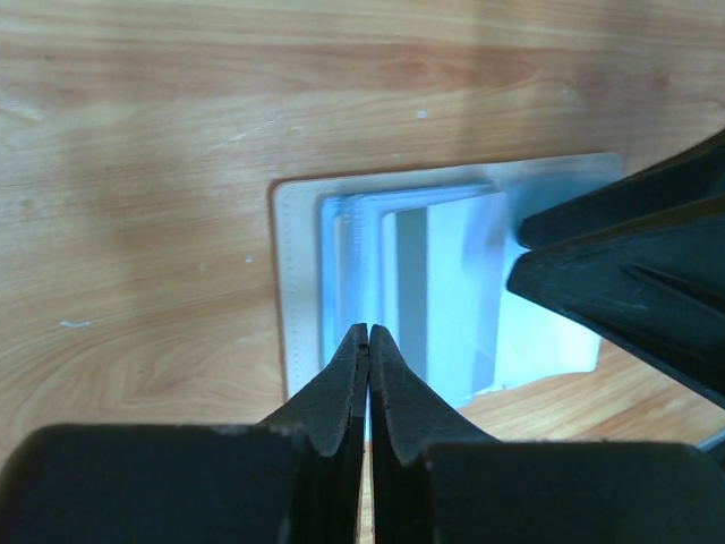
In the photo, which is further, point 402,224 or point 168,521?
point 402,224

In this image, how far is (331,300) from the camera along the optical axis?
0.17m

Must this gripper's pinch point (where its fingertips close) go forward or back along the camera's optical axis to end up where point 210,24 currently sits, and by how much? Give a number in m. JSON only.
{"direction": "back", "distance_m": 0.018}

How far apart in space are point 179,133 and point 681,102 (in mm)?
229

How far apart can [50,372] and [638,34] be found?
252mm

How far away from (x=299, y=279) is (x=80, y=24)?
9.1cm

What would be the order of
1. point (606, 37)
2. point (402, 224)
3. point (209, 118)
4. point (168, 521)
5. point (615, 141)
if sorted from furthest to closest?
point (615, 141), point (606, 37), point (402, 224), point (209, 118), point (168, 521)

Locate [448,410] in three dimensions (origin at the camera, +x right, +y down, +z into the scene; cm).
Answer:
(1.5, 2.4, 8.5)

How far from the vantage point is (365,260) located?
0.17 m

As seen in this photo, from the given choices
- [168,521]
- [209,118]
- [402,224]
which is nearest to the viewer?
[168,521]

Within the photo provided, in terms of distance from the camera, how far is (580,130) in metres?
0.21

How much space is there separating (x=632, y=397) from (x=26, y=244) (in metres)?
0.32

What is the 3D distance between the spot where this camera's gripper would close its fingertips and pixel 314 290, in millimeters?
31

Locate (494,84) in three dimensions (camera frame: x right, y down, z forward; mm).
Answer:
(48, -69, 179)

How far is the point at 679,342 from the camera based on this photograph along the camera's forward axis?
0.489 feet

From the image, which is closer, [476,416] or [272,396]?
[272,396]

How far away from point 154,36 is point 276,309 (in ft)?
0.29

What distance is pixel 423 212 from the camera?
0.580ft

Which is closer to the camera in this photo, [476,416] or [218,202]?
[218,202]

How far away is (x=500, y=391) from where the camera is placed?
237 millimetres

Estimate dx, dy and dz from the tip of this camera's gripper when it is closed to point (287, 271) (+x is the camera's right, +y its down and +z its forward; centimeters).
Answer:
(-2.7, -1.9, 1.4)

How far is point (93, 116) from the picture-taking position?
0.13 m

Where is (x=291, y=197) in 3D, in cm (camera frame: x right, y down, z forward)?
(-2.2, -2.4, 15.7)

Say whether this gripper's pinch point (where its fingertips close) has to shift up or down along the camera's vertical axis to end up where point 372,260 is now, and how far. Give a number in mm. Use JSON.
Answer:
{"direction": "up", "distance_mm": 23}

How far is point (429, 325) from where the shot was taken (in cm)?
19.2

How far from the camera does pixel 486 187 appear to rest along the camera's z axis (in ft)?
0.62

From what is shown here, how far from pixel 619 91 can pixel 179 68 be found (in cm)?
18.0
